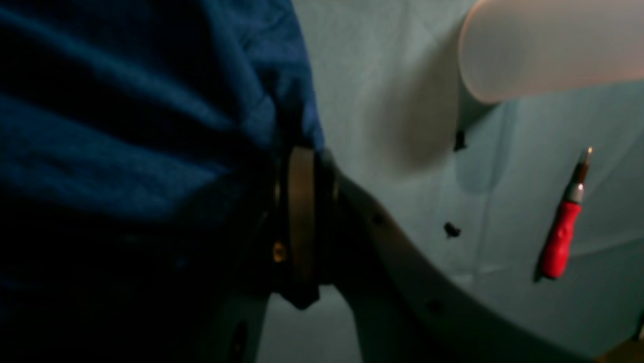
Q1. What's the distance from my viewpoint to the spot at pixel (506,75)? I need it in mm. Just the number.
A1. 235

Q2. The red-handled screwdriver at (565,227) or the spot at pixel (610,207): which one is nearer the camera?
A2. red-handled screwdriver at (565,227)

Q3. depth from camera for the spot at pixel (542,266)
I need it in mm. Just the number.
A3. 366

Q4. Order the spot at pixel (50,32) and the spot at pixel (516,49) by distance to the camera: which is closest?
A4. spot at pixel (50,32)

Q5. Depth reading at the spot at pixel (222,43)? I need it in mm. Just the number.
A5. 140

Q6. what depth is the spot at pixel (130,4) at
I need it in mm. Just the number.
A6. 132

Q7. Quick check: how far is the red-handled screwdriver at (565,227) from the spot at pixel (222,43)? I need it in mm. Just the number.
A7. 399

